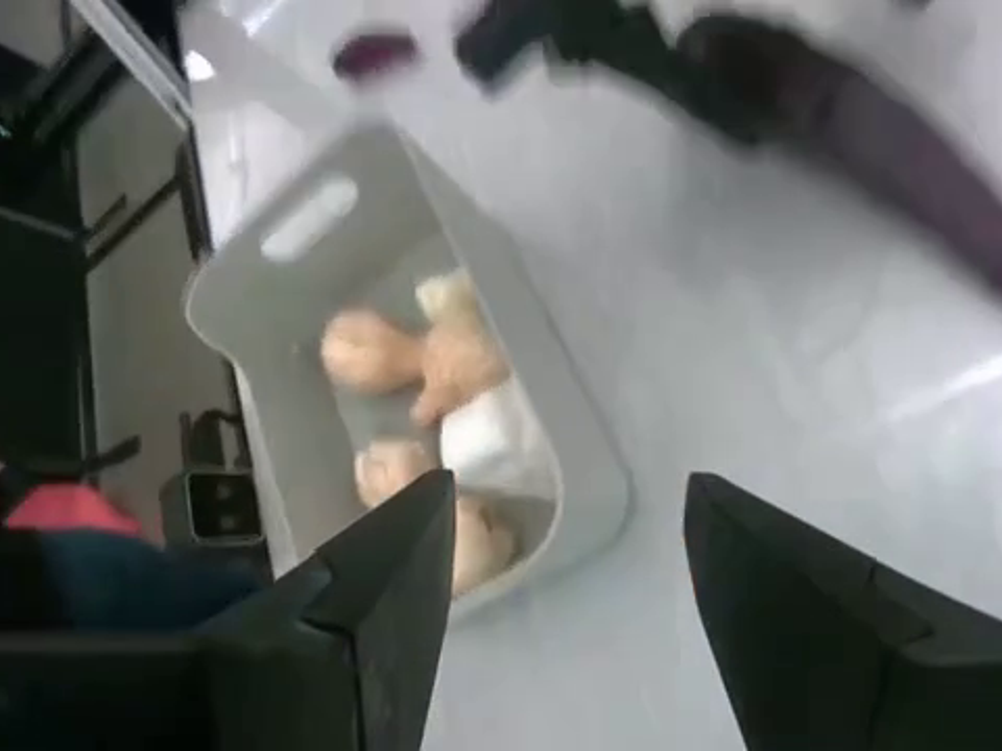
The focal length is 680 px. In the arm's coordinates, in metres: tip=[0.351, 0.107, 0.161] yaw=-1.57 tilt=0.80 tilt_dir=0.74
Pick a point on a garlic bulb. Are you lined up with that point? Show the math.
Garlic bulb: at (368, 351)
Where the gripper would land, going straight down: (806, 507)
Offset right in the image ≈ -0.175 m
Offset up in the image ≈ 0.073 m
Image right, in the arm's axes = (cos(yaw), sin(yaw)) = (cos(-1.57), sin(-1.57)) = (0.001, -1.000)
Image up, in the arm's axes = (-sin(yaw), cos(yaw)) = (1.000, 0.001)
Move = offset right × image right + offset up × image up = -0.175 × (0.001, -1.000) + 0.073 × (1.000, 0.001) = (0.073, 0.175) m
New position = tip + move = (0.351, 0.107) + (0.073, 0.175) = (0.424, 0.282) m
Length of the move = √(0.073² + 0.175²) = 0.190 m
Lined up (within 0.02 m)? 0.190 ≥ 0.02, so no
